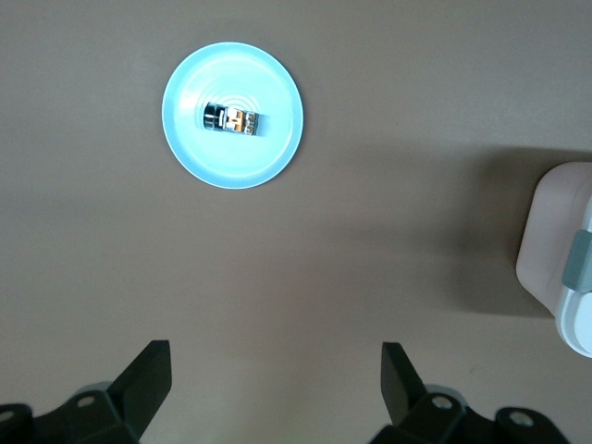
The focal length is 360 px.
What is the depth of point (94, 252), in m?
0.54
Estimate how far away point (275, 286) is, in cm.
55.1
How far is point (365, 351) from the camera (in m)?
0.58
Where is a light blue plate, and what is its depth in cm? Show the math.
Pixel: (228, 74)
Opposite edges: (232, 43), (232, 188)
Size in the image = 188 − 43 = 145 px
Actual size ≈ 18.4 cm
Distance from the camera = focal length × actual size ÷ size in the image = 360 × 18.4 ÷ 145 = 45.7 cm
